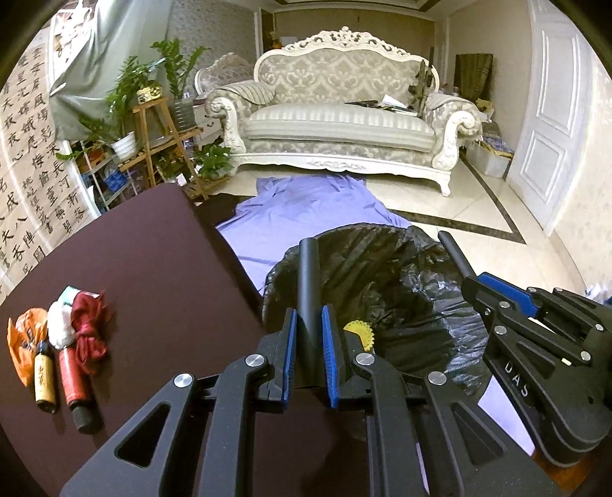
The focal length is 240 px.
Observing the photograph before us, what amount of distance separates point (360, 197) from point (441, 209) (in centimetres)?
54.0

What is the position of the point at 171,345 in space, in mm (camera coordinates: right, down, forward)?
(-95, 60, 133)

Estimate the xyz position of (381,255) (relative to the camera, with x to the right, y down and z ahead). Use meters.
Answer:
(0.105, -0.004, 0.331)

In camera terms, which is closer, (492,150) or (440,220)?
(440,220)

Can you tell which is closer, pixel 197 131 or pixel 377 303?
pixel 377 303

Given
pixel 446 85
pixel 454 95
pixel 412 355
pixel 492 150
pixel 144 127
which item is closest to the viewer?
pixel 412 355

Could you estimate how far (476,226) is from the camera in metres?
1.186

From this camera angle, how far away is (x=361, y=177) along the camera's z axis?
1.527 metres

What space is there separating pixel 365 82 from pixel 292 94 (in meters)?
0.615

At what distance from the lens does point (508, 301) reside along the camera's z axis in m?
0.103

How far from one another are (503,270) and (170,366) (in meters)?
1.385

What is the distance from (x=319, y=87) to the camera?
156.0cm

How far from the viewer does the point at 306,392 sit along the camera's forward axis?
115 mm

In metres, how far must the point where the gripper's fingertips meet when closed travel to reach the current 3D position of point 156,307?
0.122

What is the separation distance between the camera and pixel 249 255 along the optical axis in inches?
41.18

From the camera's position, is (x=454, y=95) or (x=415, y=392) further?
(x=454, y=95)

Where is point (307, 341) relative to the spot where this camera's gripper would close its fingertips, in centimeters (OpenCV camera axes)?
(-0.1, 0.6, -2.0)

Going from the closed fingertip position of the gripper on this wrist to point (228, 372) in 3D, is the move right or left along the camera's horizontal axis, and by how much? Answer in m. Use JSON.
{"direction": "left", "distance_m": 0.027}

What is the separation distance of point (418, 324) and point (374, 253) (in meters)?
0.120

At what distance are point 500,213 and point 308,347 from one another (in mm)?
1896

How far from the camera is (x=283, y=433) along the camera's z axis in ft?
0.322

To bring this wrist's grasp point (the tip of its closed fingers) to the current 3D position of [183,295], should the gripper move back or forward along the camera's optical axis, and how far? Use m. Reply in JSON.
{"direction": "forward", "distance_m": 0.032}

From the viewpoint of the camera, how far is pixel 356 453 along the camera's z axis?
90 mm

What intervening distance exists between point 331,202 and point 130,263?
47.69 inches

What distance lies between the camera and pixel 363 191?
1.386 m

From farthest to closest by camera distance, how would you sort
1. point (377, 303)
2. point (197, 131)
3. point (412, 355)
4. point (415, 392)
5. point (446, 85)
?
point (446, 85)
point (197, 131)
point (377, 303)
point (412, 355)
point (415, 392)

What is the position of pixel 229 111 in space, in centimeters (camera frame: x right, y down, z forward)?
(-53.7, -98.8, 129.3)
